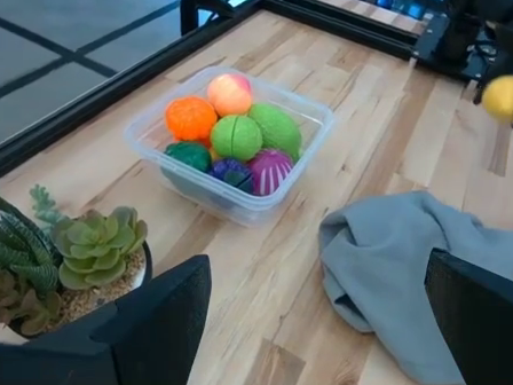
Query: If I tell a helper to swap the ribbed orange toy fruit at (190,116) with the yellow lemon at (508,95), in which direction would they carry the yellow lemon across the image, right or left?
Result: left
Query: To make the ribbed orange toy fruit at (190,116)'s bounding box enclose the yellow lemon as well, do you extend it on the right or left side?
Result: right
